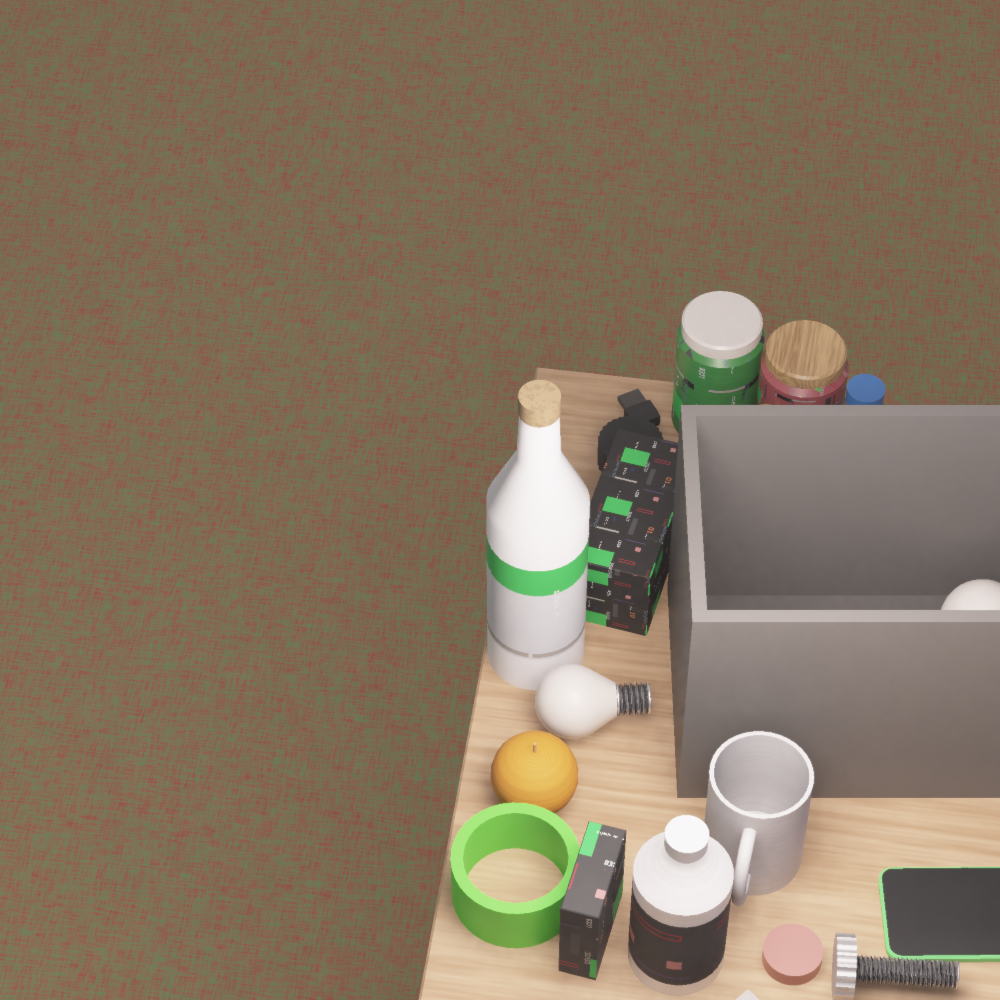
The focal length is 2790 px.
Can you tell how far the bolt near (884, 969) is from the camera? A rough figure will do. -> About 2.0m
